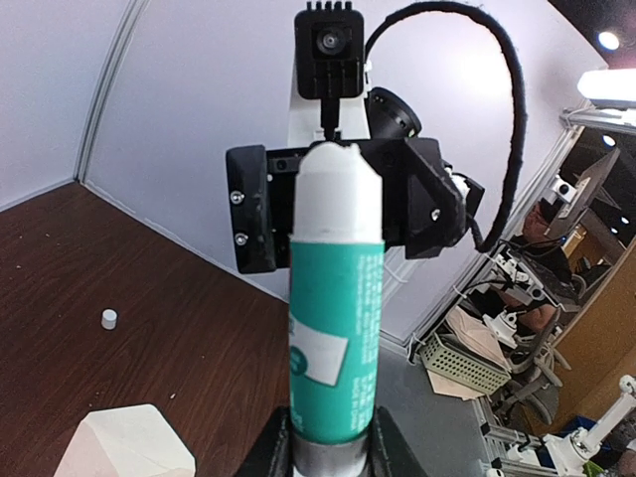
For the teal tube, the width is 0.022 m.
Measured across, the teal glue stick comes to 0.021 m.
Comparing how far the envelope at (124, 441) and the teal glue stick are from the camera, the nearer is the teal glue stick.
